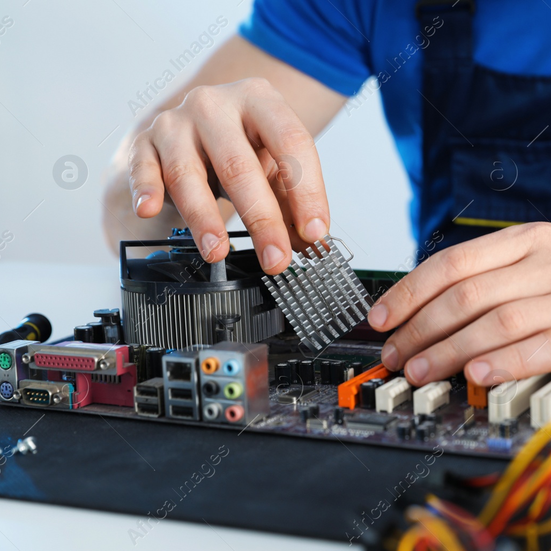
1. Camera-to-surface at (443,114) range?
About 34.4 inches
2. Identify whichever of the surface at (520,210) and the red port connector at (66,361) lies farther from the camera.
The surface at (520,210)
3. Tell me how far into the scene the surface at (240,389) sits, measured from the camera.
About 20.9 inches
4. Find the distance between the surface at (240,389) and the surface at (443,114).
About 16.0 inches
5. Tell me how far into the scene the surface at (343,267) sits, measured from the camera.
About 24.9 inches
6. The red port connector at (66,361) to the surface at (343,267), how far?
About 6.5 inches
